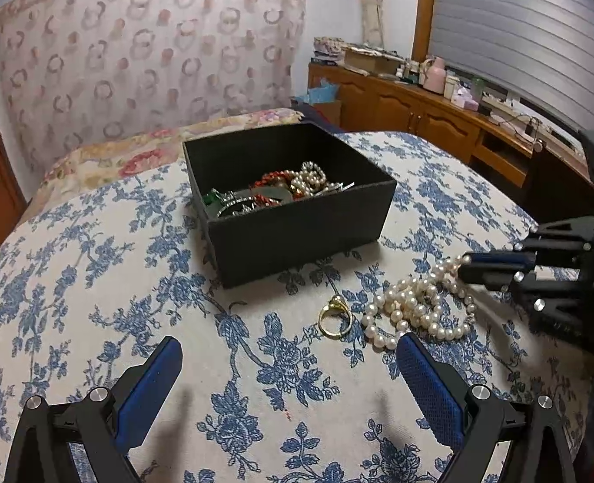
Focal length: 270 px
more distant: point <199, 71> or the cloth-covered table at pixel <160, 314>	point <199, 71>
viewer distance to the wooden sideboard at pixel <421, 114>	1255 millimeters
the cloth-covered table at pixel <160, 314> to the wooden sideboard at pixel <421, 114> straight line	1551 millimeters
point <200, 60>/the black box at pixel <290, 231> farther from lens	point <200, 60>
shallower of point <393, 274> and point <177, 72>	point <393, 274>
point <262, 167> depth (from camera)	256 millimeters
